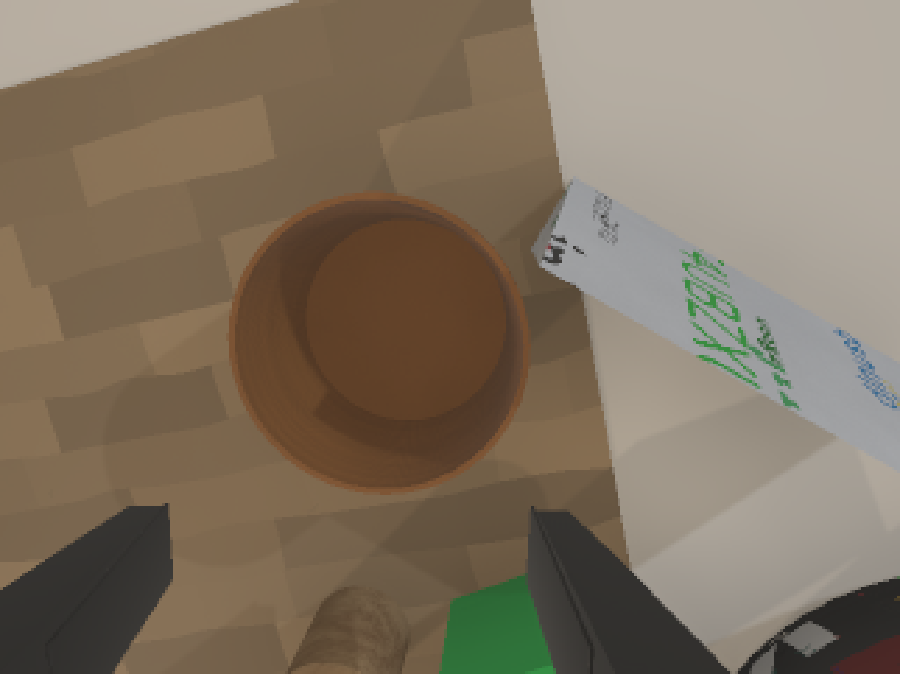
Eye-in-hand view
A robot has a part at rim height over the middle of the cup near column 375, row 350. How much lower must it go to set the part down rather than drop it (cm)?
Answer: 4 cm
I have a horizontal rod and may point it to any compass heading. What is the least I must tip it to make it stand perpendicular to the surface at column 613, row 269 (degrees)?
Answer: 18°
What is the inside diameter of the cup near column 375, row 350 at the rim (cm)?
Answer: 6 cm
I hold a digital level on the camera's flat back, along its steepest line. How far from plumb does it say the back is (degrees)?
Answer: 79°
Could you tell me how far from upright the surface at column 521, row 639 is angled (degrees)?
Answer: 0°
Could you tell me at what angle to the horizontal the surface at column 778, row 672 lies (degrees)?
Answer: 76°
